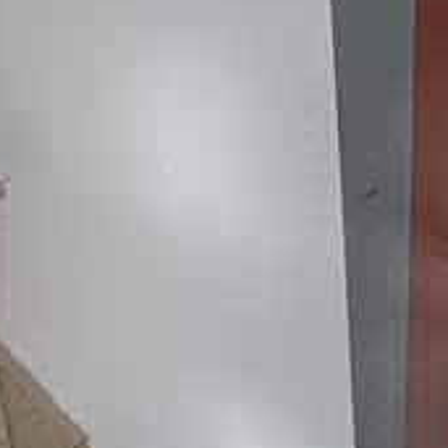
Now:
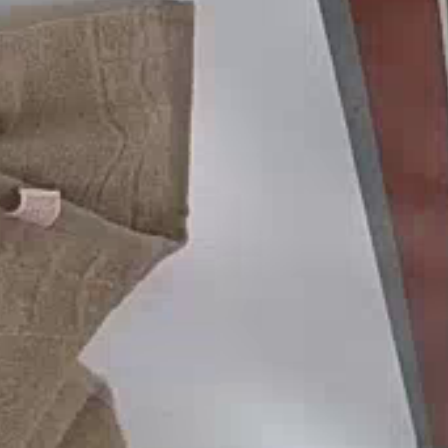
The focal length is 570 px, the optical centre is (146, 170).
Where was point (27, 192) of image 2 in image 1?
moved
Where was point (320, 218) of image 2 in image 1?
[303, 321]
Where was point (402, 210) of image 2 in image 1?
[422, 265]
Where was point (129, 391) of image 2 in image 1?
[110, 444]
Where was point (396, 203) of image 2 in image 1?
[418, 257]
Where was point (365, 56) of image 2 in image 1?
[419, 111]
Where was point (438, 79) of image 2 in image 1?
out of view
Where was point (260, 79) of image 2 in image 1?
[270, 214]
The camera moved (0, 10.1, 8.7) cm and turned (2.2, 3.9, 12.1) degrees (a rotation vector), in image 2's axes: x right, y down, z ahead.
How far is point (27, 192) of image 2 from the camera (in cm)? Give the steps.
In image 1: it moved, so can't triangulate
Depth by eye ≈ 25.8 cm
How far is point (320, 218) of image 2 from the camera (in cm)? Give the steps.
In image 1: (303, 321)
Lens distortion: small
Corrected for the turn = (303, 321) rotated by (-2.2, -3.9, -12.1) degrees = (294, 309)
Parallax in y = 309 - 218 = 91 px
Pixels from centre = 309 - 170 = 139 px
Depth = (focal length · move down - pixels from centre · move ahead) / parallax = (570 · 10.1 - 139 · 8.7) / 91 = (5757 - 1209.3) / 91 = 4547.7 / 91 = 50.0 cm
